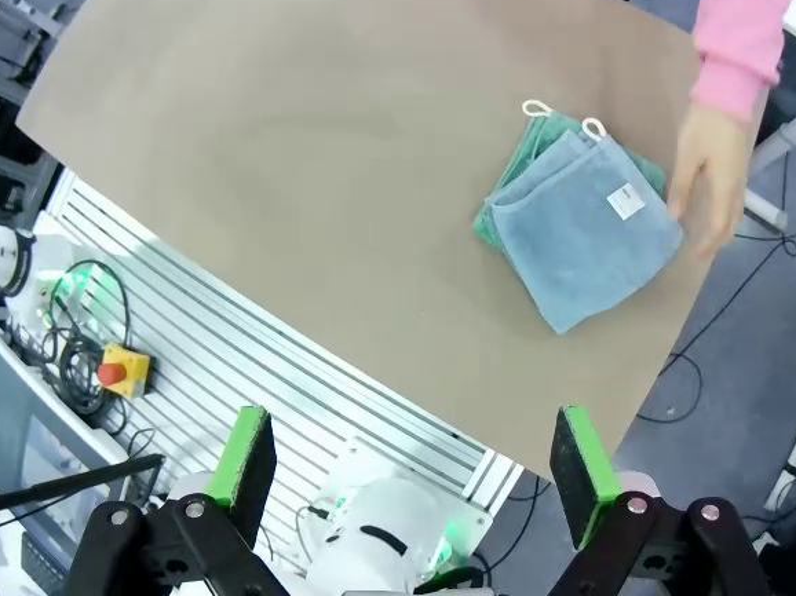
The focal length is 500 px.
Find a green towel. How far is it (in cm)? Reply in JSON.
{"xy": [546, 128], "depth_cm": 54.9}
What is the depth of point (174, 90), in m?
0.675
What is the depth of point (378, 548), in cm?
48.0
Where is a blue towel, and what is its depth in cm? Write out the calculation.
Location: (585, 230)
Opposite edges: (532, 166), (630, 294)
Size in the image = √((630 - 532)² + (294 - 166)²) = 161 px
Real size ≈ 17.7 cm
Distance from the camera = focal length × real size / size in the image = 500 × 17.7 / 161 = 55.0 cm
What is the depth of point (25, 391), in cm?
75.9
